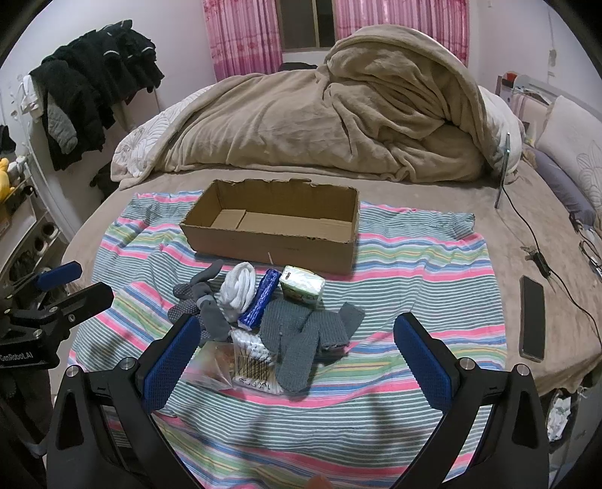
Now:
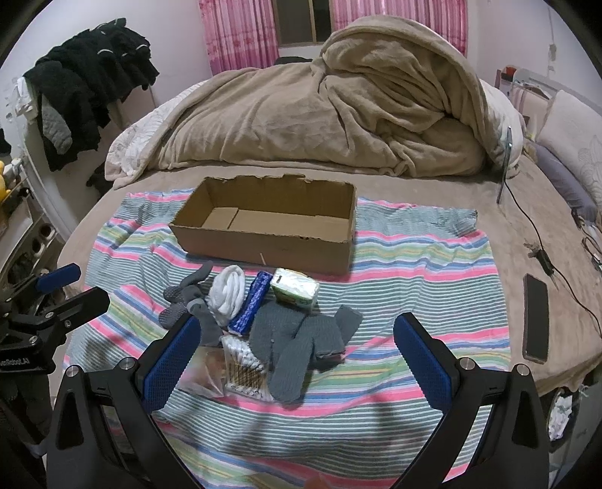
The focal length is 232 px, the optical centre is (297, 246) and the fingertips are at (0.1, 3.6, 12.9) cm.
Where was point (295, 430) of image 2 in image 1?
[301, 419]
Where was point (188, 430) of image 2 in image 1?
[196, 424]
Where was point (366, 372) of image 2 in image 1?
[368, 365]
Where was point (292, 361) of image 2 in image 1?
[298, 354]
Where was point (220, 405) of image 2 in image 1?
[227, 398]
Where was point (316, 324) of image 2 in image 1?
[321, 319]
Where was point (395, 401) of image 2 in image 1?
[396, 394]
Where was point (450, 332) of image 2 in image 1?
[449, 329]
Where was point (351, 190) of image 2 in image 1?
[354, 195]
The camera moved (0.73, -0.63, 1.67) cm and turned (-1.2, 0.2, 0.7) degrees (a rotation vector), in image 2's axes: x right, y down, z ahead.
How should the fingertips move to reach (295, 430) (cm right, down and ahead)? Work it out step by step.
Match in image 1: (301, 419)
Lens distortion: too large to triangulate
Depth ≈ 16.9 cm
Right of the camera ≈ -0.2 cm
Down from the camera ≈ 17.4 cm
Offset = (right, down, depth) - fingertips = (-0.2, 17.4, 16.9) - (0.1, 3.6, 12.9) = (-0.3, 13.8, 4.0) cm
Between the fingers? no
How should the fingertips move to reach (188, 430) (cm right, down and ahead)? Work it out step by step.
Match in image 1: (196, 424)
Lens distortion: too large to triangulate
Depth ≈ 17.7 cm
Right of the camera ≈ -12.3 cm
Down from the camera ≈ 20.8 cm
Offset = (right, down, depth) - fingertips = (-12.3, 20.8, 17.7) - (0.1, 3.6, 12.9) = (-12.4, 17.2, 4.8) cm
Between the fingers? no
